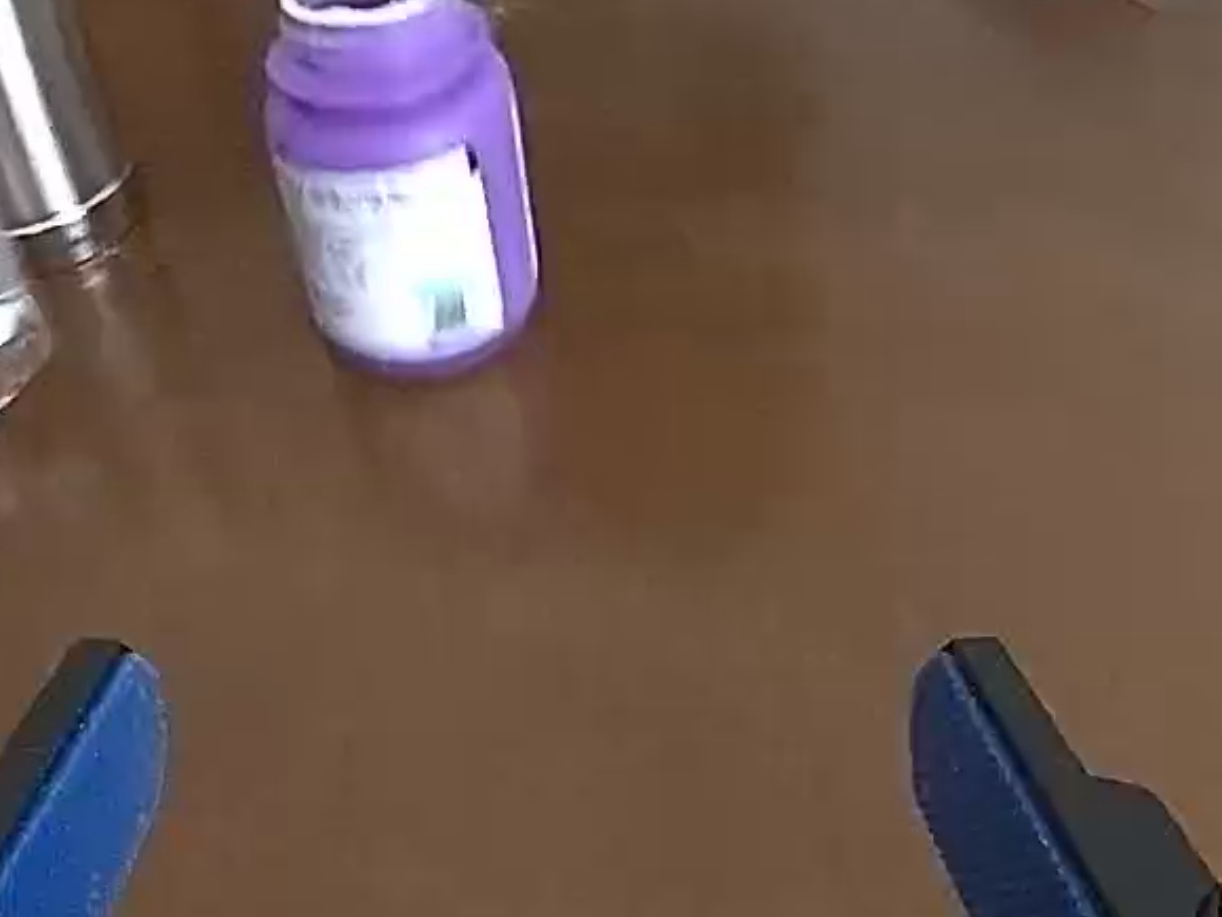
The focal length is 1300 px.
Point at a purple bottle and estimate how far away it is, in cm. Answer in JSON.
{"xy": [388, 83], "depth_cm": 29.2}
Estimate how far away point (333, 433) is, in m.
0.328
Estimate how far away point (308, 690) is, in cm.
26.7
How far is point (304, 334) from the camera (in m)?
0.360
